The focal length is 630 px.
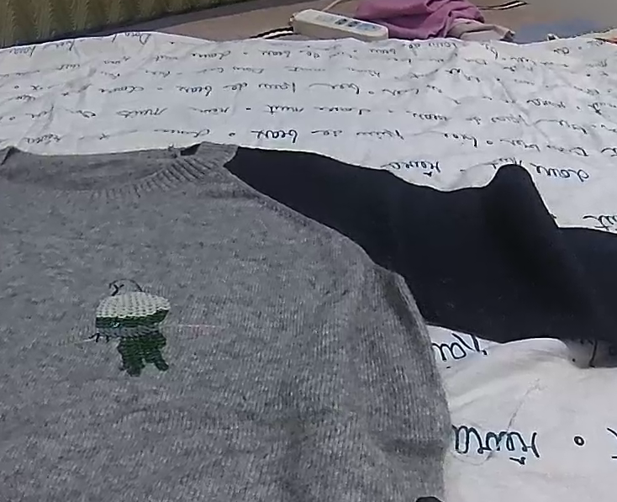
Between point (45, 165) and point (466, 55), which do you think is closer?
point (45, 165)

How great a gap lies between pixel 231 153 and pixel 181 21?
97.8 centimetres

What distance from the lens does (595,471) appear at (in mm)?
215

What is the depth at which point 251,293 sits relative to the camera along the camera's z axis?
1.006 feet

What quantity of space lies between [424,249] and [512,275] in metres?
0.05

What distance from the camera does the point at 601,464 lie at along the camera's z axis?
0.716 ft

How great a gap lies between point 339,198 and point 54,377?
20.8 cm

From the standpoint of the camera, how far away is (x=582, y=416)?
24.2 cm

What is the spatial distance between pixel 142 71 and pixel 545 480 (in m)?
0.62

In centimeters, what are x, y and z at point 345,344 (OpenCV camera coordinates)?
(1.5, 3.8, 25.7)

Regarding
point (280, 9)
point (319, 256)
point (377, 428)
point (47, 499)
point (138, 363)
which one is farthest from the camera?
point (280, 9)

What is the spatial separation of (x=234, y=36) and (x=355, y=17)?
23.7 cm

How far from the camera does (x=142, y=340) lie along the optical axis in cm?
27.0

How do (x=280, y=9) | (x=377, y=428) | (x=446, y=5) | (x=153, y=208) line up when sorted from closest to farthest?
1. (x=377, y=428)
2. (x=153, y=208)
3. (x=446, y=5)
4. (x=280, y=9)

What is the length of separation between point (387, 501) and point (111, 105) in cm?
50.2

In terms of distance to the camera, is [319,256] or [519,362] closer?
[519,362]

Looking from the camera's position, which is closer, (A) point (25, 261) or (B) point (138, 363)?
(B) point (138, 363)

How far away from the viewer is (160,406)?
0.23m

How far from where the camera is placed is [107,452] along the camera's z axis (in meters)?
0.21

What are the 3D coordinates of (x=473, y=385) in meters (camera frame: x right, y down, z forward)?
(0.071, 0.054, 0.254)

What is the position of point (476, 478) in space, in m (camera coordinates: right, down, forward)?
(0.063, 0.080, 0.211)

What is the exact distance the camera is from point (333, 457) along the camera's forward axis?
201 mm

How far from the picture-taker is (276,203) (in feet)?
1.28
